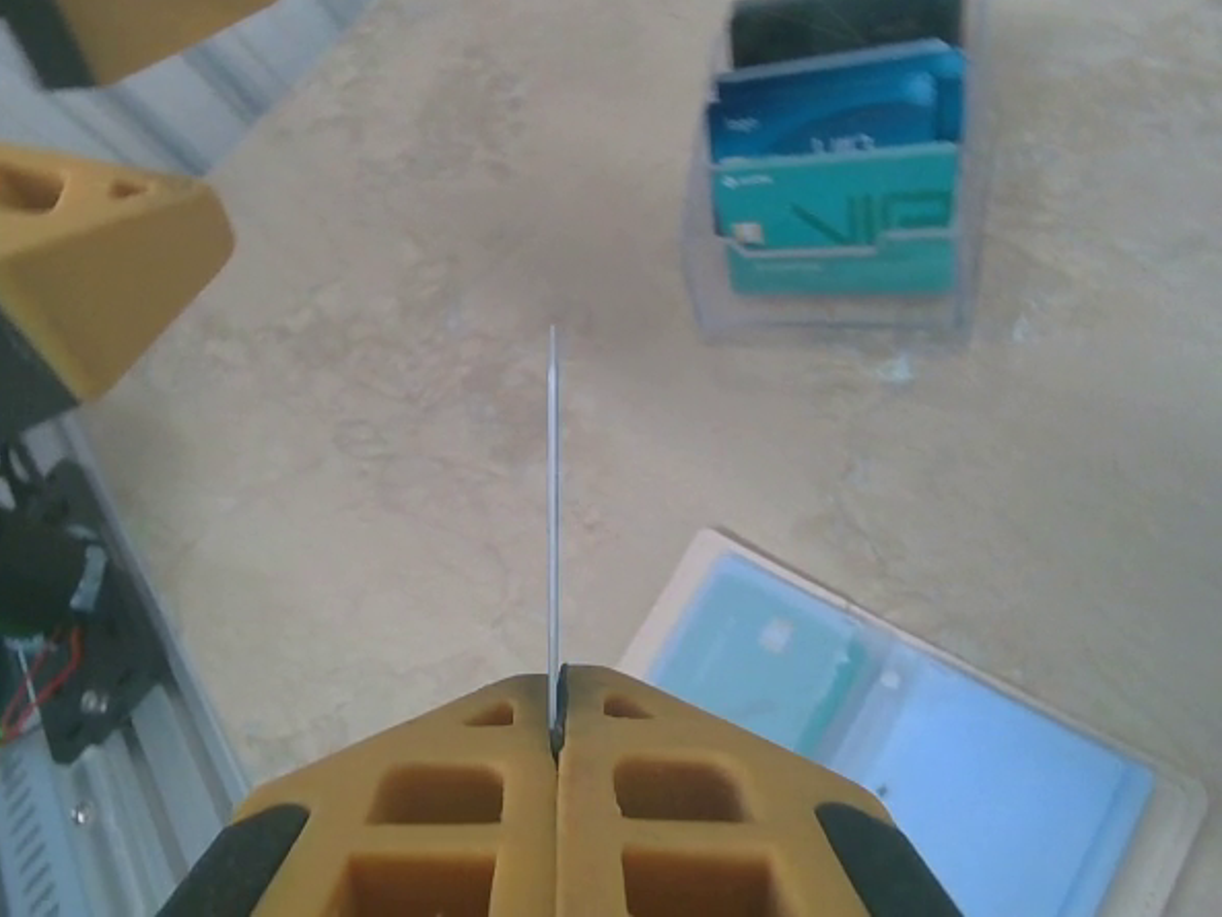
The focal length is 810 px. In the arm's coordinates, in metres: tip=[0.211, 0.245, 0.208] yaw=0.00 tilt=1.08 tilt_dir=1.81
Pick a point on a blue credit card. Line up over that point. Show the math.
Blue credit card: pixel (889, 112)
Going straight down, the gripper lands at: (832, 844)
Gap right in the picture ≈ 0.070 m
Gap up in the picture ≈ 0.231 m
Picture right, in the arm's axes = (cos(yaw), sin(yaw)) = (cos(0.00), sin(0.00)) = (1.000, 0.000)
Picture up, in the arm's axes = (-sin(yaw), cos(yaw)) = (0.000, 1.000)
Move = gap right × picture right + gap up × picture up = 0.070 × (1.000, 0.000) + 0.231 × (0.000, 1.000) = (0.070, 0.231) m
Target = tip + move = (0.211, 0.245) + (0.070, 0.231) = (0.281, 0.476) m
Distance to move = √(0.070² + 0.231²) = 0.241 m
Lined up already (within 0.02 m)? 0.241 ≥ 0.02, so no
